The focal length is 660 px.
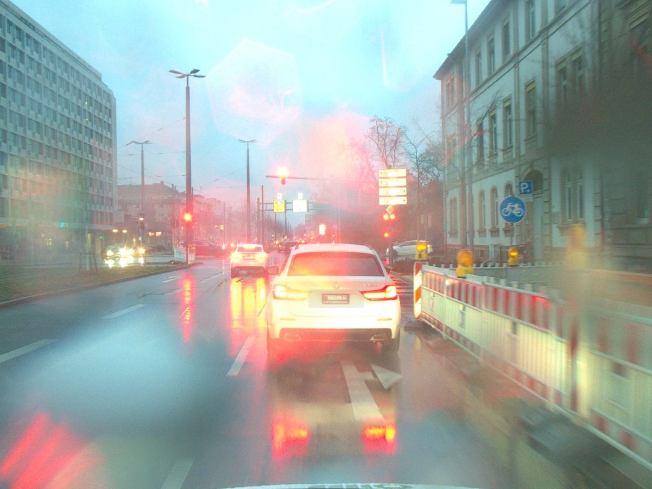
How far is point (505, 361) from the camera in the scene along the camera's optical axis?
7.07m

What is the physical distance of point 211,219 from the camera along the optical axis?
74346 millimetres

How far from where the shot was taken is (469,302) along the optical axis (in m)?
8.65

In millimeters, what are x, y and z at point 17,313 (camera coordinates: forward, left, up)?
(13459, 6307, -1352)

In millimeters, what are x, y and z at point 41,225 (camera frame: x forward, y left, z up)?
(45442, 19645, 1260)

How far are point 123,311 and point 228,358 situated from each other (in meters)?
6.77

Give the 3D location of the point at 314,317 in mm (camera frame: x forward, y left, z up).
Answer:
(7958, 140, -843)

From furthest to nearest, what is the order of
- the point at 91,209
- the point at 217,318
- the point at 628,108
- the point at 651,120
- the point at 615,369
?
the point at 91,209
the point at 628,108
the point at 651,120
the point at 217,318
the point at 615,369

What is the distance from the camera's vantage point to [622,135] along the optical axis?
19753mm

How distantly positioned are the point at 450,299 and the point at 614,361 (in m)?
5.10

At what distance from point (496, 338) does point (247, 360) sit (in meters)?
2.91

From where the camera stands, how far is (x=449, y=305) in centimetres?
988

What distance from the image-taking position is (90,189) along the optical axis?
31057 millimetres

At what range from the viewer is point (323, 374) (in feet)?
26.0

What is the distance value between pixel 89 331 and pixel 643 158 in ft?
52.0

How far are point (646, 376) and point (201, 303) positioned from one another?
16.2 feet

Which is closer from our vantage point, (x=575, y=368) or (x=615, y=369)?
(x=615, y=369)

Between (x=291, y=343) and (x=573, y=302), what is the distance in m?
3.62

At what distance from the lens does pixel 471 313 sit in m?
8.59

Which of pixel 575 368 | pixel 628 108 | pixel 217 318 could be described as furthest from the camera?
pixel 628 108

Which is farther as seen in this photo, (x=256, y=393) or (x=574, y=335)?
(x=256, y=393)

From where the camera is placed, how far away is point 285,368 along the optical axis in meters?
7.84
